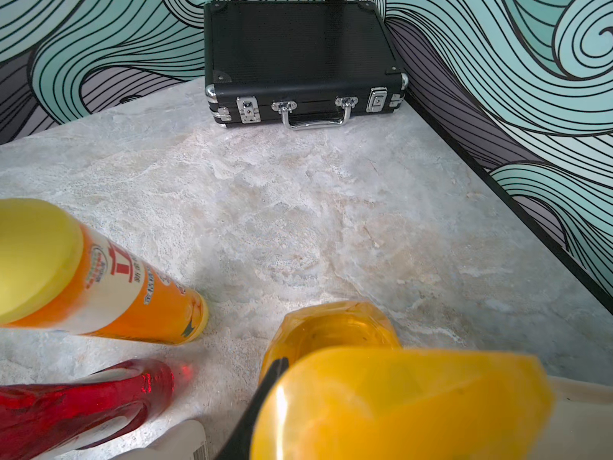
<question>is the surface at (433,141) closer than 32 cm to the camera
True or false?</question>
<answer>False</answer>
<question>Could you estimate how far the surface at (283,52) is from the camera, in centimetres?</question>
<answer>39.7 cm</answer>
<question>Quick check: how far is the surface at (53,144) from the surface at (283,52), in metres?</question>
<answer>0.344 m</answer>
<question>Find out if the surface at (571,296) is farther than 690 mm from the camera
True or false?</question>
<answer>False</answer>
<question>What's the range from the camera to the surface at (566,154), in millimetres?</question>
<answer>306 mm</answer>
